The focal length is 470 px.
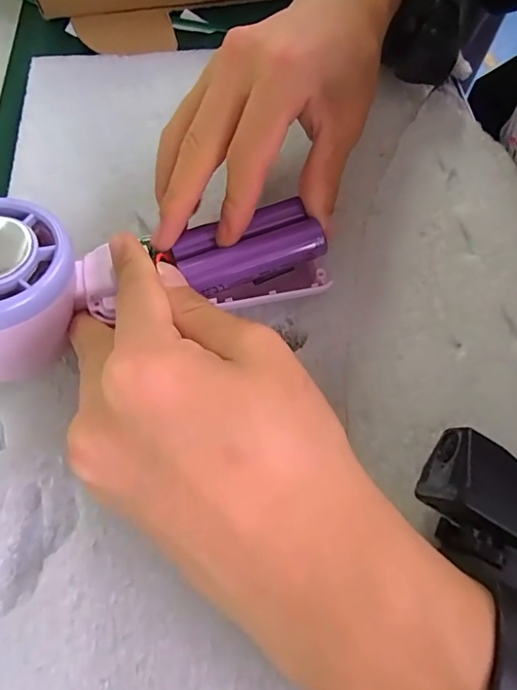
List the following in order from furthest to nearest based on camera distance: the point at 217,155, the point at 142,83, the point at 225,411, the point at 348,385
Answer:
1. the point at 142,83
2. the point at 348,385
3. the point at 217,155
4. the point at 225,411

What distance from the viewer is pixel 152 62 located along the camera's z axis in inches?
10.36

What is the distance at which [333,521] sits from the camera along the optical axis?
0.457 feet

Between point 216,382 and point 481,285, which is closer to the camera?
point 216,382

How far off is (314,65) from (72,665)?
0.23m

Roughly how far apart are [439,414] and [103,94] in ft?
0.82

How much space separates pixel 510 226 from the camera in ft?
0.79

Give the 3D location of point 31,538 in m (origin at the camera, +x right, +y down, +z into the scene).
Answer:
(-0.086, 0.067, 0.202)

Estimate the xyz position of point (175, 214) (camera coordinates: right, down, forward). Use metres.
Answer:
(-0.036, -0.058, 0.192)

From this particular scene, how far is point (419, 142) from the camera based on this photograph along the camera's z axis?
0.829 ft

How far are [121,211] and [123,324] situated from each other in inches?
4.45

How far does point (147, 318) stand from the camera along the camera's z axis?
15.5 centimetres

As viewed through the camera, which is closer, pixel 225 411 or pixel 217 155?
pixel 225 411

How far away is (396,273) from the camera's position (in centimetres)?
23.1

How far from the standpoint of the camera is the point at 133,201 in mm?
241

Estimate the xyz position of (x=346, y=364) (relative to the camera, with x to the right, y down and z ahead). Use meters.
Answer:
(0.040, 0.004, 0.221)

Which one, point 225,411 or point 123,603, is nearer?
point 225,411

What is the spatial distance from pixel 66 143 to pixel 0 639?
22.0 centimetres

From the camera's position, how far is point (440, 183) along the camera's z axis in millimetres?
247

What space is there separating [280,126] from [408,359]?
4.72 inches

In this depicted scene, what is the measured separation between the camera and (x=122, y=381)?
135 mm

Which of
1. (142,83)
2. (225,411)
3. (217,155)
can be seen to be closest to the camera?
(225,411)
